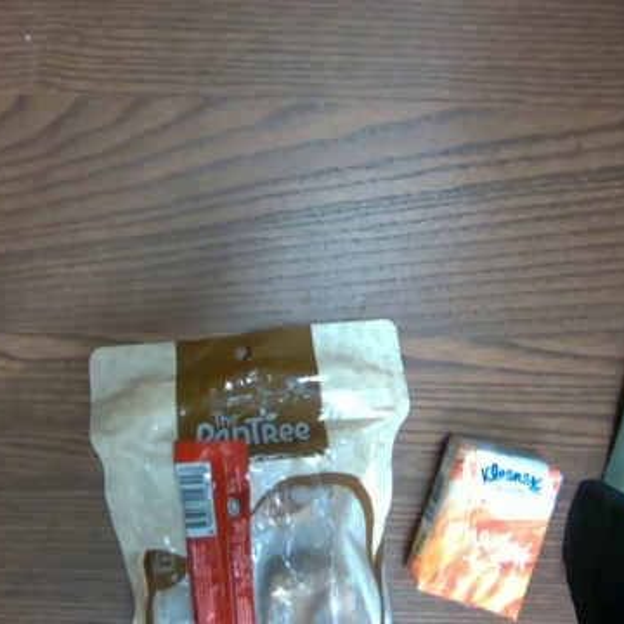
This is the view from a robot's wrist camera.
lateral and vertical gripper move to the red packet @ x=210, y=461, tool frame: left 2 centimeters, down 10 centimeters
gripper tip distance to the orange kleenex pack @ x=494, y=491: 21 centimeters
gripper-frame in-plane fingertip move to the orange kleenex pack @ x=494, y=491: right 11 centimeters, down 12 centimeters
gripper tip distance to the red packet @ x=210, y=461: 16 centimeters
